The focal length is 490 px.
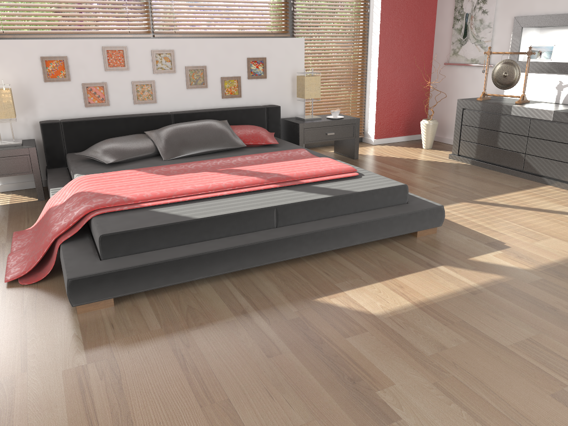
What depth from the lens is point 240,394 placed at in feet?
5.60

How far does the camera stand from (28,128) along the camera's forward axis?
4.08 meters

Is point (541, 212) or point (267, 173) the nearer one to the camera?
point (267, 173)

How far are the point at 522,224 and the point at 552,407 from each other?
6.10 ft

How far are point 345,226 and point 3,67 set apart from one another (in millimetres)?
3043

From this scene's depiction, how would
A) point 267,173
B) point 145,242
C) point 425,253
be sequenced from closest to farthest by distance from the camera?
point 145,242 → point 425,253 → point 267,173

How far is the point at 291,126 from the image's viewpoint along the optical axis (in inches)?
191

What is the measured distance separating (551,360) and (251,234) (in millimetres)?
1481

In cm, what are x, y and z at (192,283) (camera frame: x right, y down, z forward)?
(-46, 36, 250)

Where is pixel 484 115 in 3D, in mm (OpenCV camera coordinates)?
(1888, -917, 4633)

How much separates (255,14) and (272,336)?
382 cm

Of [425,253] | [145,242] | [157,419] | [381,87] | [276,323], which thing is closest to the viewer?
[157,419]

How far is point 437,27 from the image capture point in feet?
18.8

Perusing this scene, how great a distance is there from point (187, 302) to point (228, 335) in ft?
1.20

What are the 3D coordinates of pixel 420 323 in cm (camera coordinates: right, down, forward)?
(59, 48, 212)

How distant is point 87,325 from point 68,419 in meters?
0.58

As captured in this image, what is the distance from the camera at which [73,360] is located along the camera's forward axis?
6.25 feet

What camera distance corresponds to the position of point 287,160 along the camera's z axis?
3.61 meters

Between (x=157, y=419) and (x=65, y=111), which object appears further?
(x=65, y=111)

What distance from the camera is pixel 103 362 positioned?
1889 mm

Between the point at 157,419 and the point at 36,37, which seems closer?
the point at 157,419

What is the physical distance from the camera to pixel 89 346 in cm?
199

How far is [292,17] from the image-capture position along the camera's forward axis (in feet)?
16.9
